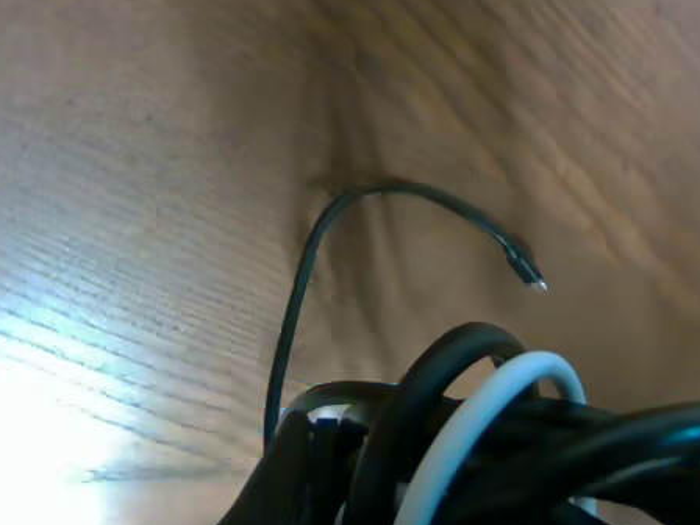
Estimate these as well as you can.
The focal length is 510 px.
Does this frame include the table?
yes
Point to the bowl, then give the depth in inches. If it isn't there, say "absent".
absent
